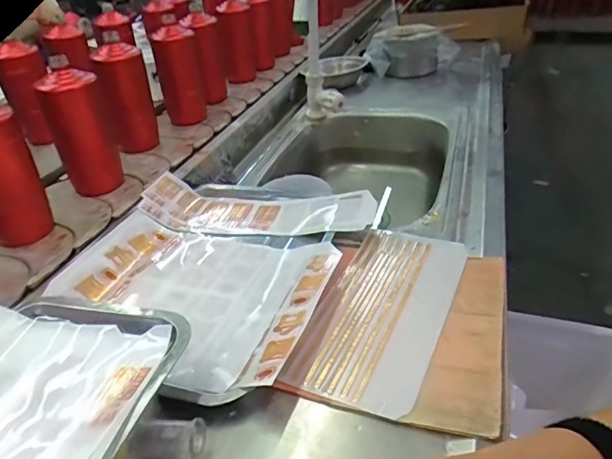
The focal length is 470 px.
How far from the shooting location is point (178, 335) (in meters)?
0.393

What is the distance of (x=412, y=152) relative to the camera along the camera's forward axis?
3.039ft

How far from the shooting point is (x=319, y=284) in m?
0.483

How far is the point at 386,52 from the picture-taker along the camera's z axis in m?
1.055

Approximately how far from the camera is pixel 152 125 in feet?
2.688

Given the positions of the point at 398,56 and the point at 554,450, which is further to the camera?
the point at 398,56

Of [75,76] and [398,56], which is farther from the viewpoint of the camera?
[398,56]

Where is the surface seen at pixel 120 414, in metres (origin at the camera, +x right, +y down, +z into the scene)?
(-0.137, 0.136, 0.343)

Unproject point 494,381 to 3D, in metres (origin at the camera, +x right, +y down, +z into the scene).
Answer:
(0.157, 0.127, 0.388)

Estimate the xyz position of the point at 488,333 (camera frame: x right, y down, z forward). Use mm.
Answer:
(167, 96, 428)

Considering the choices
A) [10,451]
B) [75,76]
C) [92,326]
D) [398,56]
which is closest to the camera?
[10,451]

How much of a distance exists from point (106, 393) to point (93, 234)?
295 millimetres

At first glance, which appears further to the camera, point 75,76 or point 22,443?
point 75,76

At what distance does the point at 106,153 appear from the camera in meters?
0.684

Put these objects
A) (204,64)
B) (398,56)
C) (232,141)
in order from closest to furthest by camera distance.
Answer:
(232,141), (204,64), (398,56)

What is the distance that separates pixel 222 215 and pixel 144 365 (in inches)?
12.15

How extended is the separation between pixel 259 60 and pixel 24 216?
729mm

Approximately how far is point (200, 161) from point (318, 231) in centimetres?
27.4

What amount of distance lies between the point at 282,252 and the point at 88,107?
1.139ft

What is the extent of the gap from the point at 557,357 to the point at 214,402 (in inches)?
34.10

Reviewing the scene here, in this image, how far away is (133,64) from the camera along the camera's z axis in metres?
0.759

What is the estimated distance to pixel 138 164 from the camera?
2.528 ft

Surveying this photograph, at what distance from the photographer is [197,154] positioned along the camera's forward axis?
77.9 centimetres
